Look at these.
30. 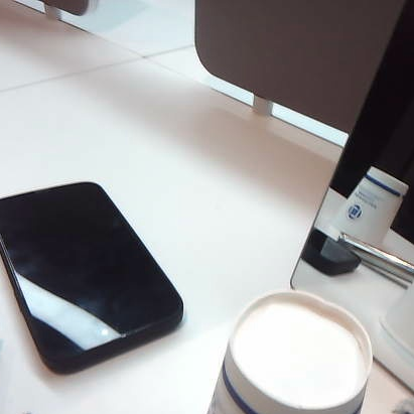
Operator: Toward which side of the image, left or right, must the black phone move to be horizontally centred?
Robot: right
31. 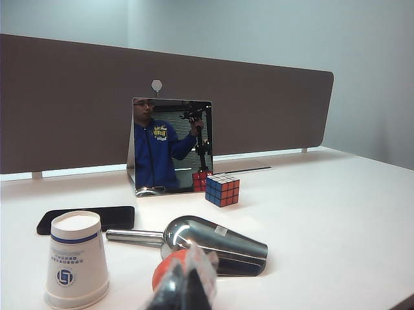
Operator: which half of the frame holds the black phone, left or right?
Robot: left
